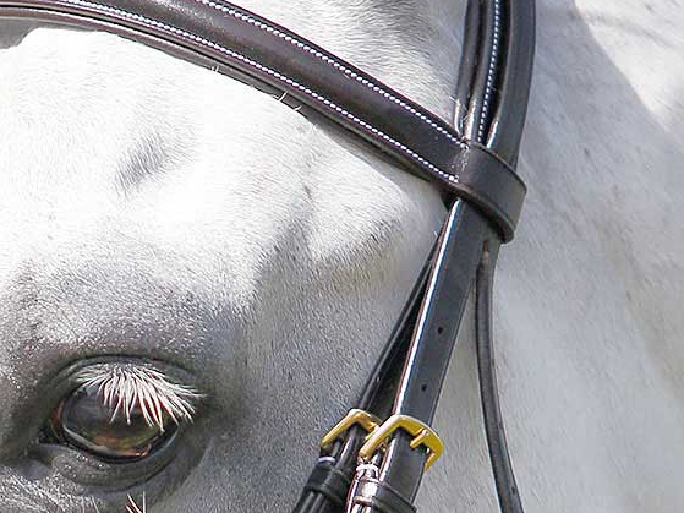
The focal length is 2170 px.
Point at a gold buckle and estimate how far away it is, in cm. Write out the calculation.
Location: (408, 427)
Opposite edges: (367, 437), (442, 440)
Apparent size = √((442 − 367)² + (440 − 437)²) = 75 px
Real size ≈ 2.5 cm
Distance from the camera = focal length × real size ÷ apparent size = 2170 × 2.5 ÷ 75 = 72.3 cm
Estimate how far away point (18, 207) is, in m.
0.73
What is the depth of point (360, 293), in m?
0.76
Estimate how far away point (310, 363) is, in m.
0.74
